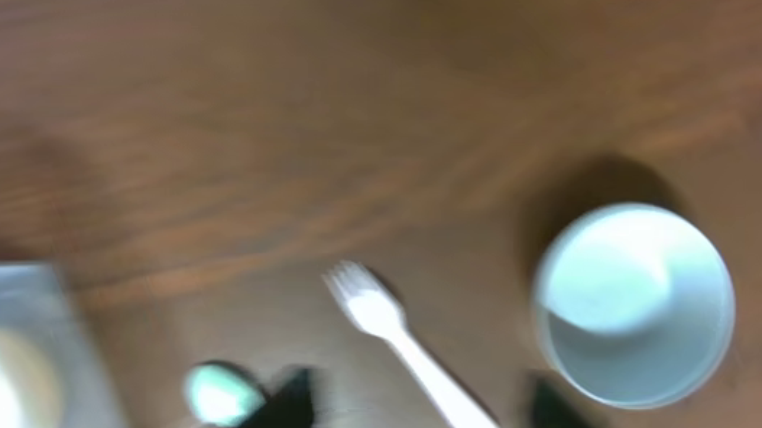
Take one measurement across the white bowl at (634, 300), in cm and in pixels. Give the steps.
Physical size ≈ 12.8 cm
Edge pixels: (634, 204), (634, 408)
Size in pixels = 408 - 204 = 204 px
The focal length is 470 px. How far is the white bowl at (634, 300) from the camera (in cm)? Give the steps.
Distance = focal length · physical size / size in pixels = 470 · 12.8 / 204 = 29.5 cm
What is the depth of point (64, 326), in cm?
30.0
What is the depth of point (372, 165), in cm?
31.1
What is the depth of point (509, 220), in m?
0.319
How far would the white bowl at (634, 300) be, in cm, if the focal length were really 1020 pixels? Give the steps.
Distance = focal length · physical size / size in pixels = 1020 · 12.8 / 204 = 64.0 cm
